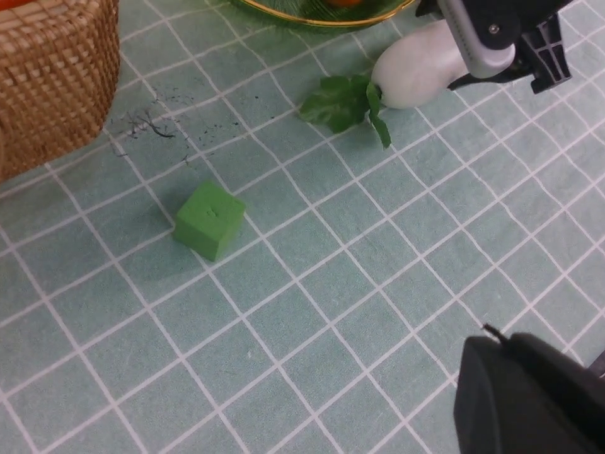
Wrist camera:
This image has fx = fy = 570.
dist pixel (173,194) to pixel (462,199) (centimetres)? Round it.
Estimated: 23 cm.

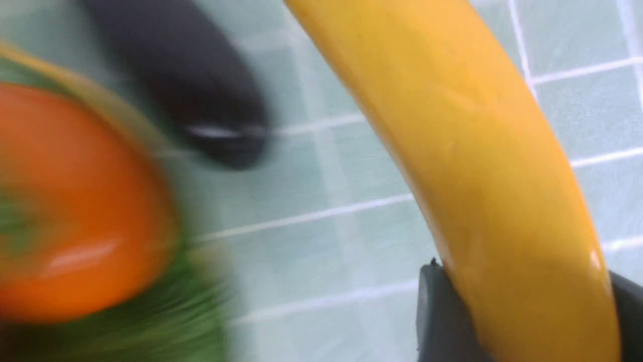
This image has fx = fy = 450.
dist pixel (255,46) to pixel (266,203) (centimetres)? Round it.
Estimated: 8 cm.

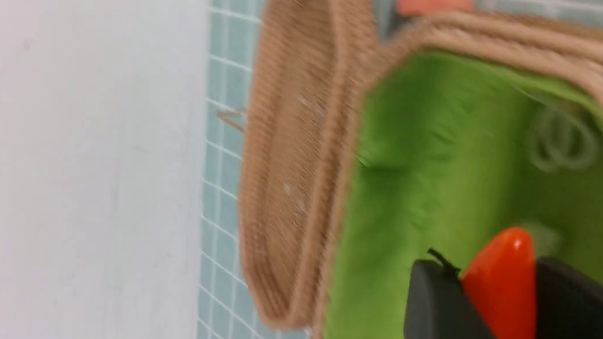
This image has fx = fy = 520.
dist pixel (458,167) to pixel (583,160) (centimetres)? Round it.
Estimated: 7 cm.

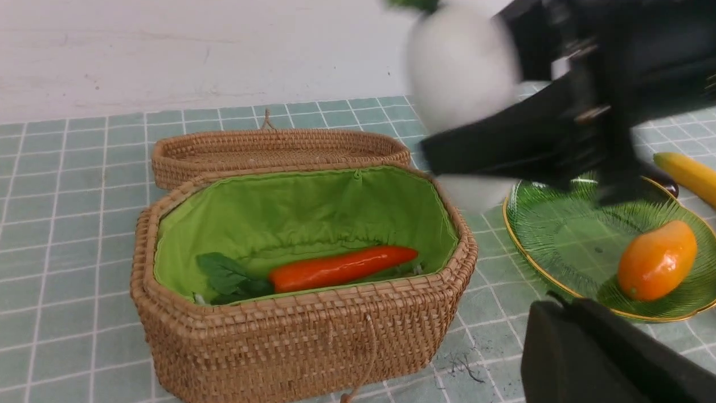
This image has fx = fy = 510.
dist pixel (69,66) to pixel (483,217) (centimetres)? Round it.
Estimated: 55 cm.

